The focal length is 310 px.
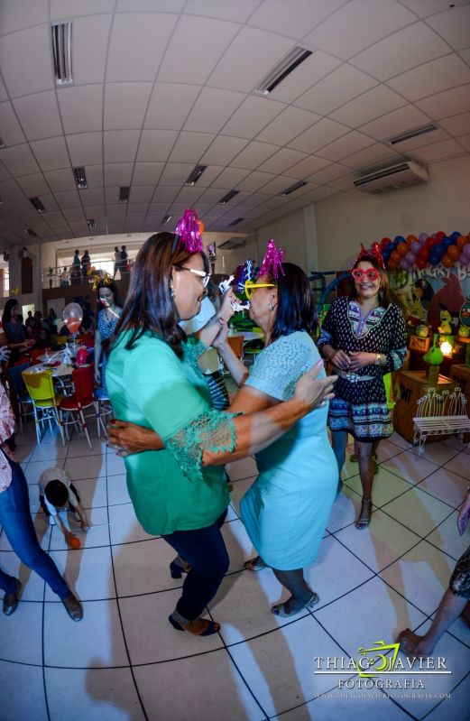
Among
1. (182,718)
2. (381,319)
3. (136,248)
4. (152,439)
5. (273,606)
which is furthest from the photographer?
(136,248)

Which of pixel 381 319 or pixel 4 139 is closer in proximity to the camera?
pixel 381 319

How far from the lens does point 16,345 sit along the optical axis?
4.95 meters

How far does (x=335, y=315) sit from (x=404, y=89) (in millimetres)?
3390

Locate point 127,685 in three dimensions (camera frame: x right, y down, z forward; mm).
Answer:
(-442, 1339, 1280)

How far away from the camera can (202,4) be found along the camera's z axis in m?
2.45

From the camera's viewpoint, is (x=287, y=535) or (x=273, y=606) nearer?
(x=287, y=535)

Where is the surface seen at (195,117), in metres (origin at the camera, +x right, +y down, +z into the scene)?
(-0.50, -3.09, 3.95)

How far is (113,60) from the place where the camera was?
9.73 ft

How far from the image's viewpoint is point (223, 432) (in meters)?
0.73

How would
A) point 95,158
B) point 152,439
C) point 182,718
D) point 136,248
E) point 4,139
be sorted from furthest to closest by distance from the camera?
point 136,248, point 95,158, point 4,139, point 182,718, point 152,439

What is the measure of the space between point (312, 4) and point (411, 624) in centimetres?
425

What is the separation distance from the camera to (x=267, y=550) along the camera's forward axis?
1.29 metres

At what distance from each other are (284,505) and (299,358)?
59 centimetres

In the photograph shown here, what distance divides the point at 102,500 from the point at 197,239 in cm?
232

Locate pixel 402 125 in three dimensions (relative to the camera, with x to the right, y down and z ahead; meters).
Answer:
(2.37, -3.31, 4.38)

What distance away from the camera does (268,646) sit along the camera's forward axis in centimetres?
139

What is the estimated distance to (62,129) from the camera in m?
3.95

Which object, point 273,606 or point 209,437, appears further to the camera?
point 273,606

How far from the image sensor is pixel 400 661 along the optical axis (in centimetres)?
132

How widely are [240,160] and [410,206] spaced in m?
3.38

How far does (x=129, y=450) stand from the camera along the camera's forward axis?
0.96 meters

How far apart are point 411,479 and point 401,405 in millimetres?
1021
